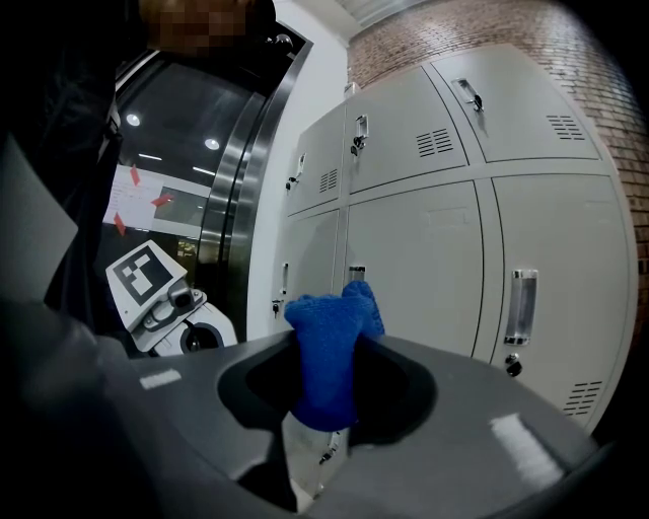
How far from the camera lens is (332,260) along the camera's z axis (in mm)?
345

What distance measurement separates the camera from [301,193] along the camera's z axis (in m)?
0.49

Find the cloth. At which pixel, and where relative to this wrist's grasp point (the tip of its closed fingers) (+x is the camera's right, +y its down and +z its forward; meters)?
(330, 345), offset (0.010, -0.003, -0.027)

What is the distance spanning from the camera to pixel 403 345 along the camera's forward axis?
0.222 ft

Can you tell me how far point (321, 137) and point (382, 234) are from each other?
441mm

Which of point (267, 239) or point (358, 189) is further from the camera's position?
point (267, 239)

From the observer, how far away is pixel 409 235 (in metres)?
0.21

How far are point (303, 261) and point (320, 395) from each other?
38.2 cm

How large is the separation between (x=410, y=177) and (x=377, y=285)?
186 millimetres

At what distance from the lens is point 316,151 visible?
1.501ft

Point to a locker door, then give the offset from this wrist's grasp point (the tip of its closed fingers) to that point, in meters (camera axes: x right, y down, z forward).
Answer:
(416, 243), offset (0.140, -0.072, 0.099)

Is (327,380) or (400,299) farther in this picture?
(400,299)

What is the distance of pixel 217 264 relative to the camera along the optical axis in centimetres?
72.7

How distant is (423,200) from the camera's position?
7.82 inches

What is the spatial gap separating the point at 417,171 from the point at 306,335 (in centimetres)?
27.3

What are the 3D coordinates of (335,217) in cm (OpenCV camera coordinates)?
(2.3, -9.2, 35.1)

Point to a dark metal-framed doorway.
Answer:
[219, 202]

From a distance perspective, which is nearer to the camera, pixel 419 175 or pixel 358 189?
pixel 419 175

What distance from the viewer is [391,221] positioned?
239mm

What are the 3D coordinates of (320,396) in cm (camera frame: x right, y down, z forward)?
(-0.3, 8.4, 7.2)
